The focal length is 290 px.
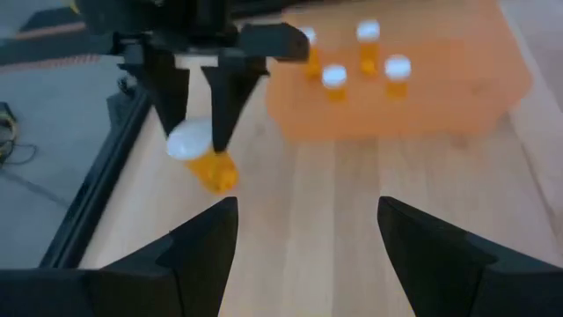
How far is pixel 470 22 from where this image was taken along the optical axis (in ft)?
1.183

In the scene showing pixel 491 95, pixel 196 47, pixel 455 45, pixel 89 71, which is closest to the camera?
pixel 196 47

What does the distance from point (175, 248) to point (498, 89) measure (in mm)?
303

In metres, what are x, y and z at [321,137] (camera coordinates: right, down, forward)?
(0.045, -0.028, 0.346)

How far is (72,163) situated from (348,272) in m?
1.972

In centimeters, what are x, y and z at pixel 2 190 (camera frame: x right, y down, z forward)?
(-173.1, 18.0, 173.5)

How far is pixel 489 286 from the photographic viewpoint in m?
0.056

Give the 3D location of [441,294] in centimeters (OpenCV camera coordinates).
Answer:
(4.0, 3.4, 7.1)

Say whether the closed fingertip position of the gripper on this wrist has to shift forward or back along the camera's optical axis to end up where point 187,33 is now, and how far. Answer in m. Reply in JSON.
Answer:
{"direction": "forward", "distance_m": 0.098}

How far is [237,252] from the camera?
0.977 feet

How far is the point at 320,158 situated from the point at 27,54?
3456 millimetres

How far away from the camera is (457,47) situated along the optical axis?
14.65 inches

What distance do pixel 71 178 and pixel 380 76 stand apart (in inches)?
73.89

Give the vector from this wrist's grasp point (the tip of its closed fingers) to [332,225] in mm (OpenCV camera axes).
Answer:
(39, 46, 180)

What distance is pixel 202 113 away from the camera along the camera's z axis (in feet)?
1.392

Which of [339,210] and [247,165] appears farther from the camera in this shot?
[247,165]

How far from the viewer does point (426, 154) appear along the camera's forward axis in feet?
1.003

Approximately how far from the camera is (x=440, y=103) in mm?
271

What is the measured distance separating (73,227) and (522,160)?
0.503m

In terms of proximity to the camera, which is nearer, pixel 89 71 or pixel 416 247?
pixel 416 247

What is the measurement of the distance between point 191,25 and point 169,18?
1.6 centimetres

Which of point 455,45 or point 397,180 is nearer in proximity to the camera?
point 397,180

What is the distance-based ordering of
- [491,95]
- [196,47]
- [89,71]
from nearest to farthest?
[196,47] → [491,95] → [89,71]

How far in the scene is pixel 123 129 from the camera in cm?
42.0

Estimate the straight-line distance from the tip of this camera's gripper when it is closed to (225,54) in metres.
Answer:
0.139

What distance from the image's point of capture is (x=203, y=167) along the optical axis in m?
0.282

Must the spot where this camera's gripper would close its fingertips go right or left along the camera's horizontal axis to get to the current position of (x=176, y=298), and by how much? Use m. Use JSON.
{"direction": "left", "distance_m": 0.033}
